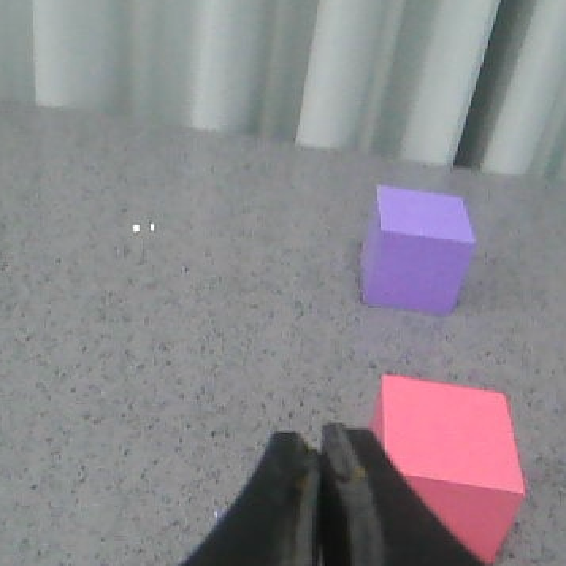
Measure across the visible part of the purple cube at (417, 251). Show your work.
True span ~ 8.0 cm
Opposite edges: (410, 308), (426, 192)
Span in pixels = sqrt((426 - 410)**2 + (308 - 192)**2) = 117 px
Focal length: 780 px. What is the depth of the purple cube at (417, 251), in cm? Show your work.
Distance from the camera = focal length * true span / span in pixels = 780 * 8.0 / 117 = 53.3 cm
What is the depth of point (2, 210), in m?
0.54
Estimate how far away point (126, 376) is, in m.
0.43
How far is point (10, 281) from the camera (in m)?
0.48
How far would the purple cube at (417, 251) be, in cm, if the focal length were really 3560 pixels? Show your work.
Distance from the camera = focal length * true span / span in pixels = 3560 * 8.0 / 117 = 243.4 cm
